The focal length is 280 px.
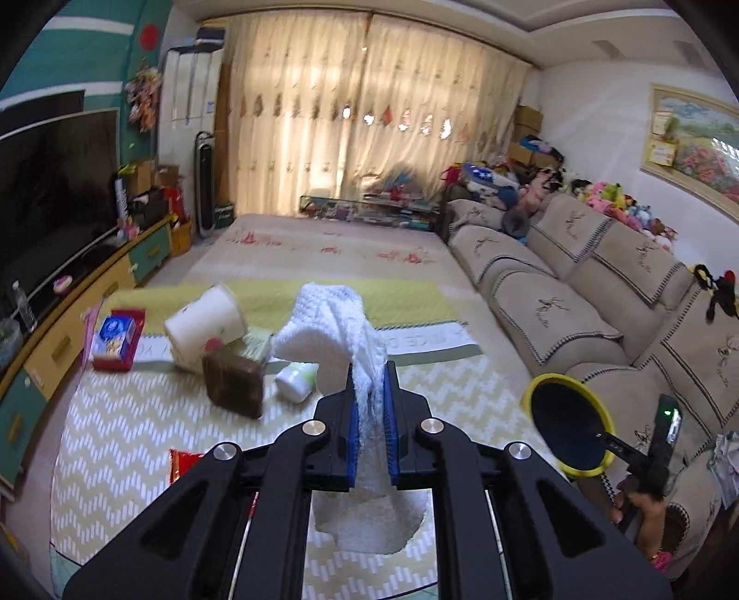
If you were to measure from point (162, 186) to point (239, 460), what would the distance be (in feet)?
7.914

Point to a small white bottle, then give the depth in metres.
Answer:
[298, 378], 0.286 metres

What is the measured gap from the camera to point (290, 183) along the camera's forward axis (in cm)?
258.5

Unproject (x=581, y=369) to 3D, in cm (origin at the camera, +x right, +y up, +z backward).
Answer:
(83.2, -25.3, -85.7)

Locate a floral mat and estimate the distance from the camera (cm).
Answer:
(323, 249), 192.0 cm

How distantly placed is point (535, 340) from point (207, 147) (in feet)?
8.425

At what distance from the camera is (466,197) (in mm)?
2192

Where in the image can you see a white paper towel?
[333,318]

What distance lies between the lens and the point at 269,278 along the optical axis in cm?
149.6

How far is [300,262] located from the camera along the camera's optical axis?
5.657 feet

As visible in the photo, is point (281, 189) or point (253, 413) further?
point (281, 189)

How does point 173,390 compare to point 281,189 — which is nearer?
point 173,390

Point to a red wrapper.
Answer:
[183,464]

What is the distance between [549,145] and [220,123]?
120.97 inches

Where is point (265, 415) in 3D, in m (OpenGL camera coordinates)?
(-0.112, -0.120, -0.280)

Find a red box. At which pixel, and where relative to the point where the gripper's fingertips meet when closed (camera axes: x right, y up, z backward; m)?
[136,338], offset (-0.340, -0.014, -0.184)

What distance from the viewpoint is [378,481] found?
0.106 metres

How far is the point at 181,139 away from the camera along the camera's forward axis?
5.638 ft

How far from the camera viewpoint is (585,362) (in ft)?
2.892

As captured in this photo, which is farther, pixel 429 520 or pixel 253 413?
pixel 253 413

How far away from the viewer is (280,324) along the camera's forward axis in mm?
397

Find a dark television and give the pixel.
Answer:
[50,194]

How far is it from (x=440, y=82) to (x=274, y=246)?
2.230 meters
